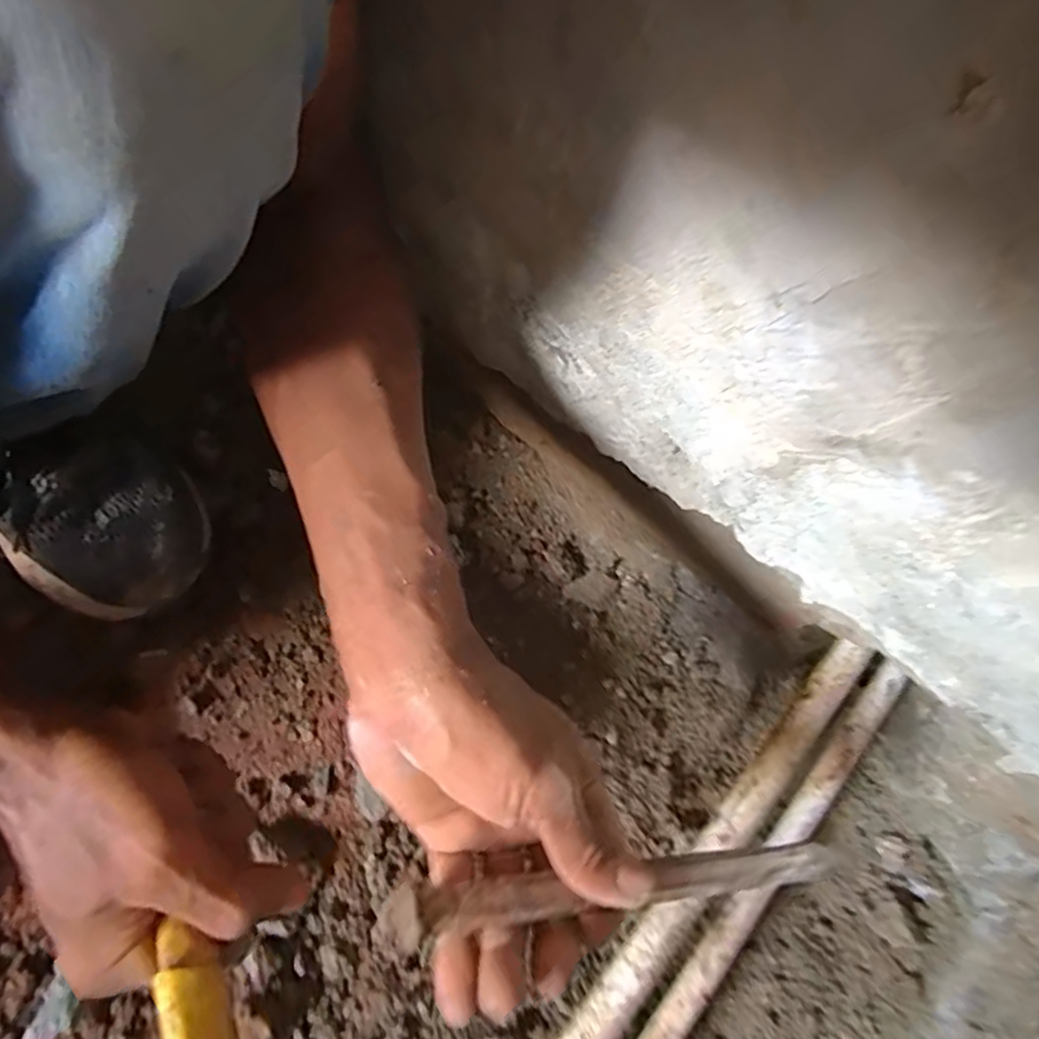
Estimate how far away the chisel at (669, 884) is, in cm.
27.9
